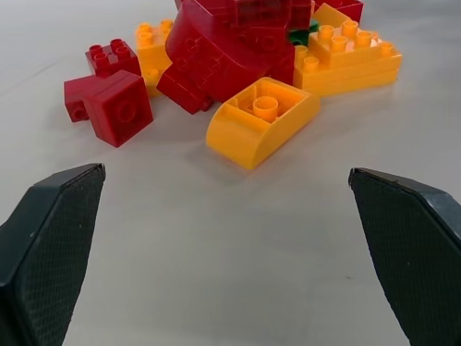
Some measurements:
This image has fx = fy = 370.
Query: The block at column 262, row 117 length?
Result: 5.1cm
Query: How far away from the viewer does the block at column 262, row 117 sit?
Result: 17.9cm
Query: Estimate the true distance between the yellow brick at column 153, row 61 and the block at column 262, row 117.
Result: 8.7cm
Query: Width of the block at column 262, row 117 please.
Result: 3.4cm
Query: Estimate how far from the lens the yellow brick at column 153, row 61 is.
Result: 22.8cm
